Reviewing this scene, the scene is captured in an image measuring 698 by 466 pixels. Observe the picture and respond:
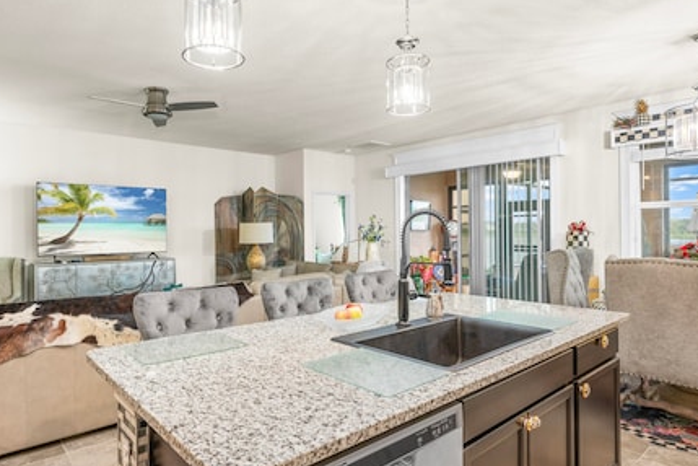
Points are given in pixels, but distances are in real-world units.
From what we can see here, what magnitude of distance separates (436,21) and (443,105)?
1.92m

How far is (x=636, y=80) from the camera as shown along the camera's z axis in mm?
4258

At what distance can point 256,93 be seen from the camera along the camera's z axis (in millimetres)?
4197

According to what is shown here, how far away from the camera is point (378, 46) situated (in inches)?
127

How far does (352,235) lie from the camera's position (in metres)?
7.82

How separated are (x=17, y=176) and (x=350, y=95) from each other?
13.5 feet

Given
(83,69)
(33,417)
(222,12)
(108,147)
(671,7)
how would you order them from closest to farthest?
(222,12), (33,417), (671,7), (83,69), (108,147)

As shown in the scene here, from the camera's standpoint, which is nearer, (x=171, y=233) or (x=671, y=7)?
(x=671, y=7)

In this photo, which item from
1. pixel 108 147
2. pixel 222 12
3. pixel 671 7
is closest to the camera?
pixel 222 12

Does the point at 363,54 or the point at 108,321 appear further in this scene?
the point at 363,54

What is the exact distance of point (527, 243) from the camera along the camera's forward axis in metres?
5.74

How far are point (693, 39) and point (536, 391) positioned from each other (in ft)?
10.4

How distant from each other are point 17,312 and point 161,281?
3469mm

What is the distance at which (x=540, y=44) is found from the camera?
333 cm

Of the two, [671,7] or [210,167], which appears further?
[210,167]

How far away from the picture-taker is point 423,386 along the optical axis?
1174mm

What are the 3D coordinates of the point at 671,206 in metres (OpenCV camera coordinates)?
(3.16, -0.27, 4.80)

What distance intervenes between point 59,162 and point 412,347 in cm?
542

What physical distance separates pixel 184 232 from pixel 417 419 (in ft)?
19.8

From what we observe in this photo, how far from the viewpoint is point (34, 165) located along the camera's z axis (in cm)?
515

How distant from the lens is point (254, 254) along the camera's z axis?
6.49 m

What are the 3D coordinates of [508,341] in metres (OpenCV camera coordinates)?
(0.63, 0.44, 1.90)

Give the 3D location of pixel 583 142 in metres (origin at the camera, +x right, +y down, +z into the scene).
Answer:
(2.54, -1.00, 5.21)
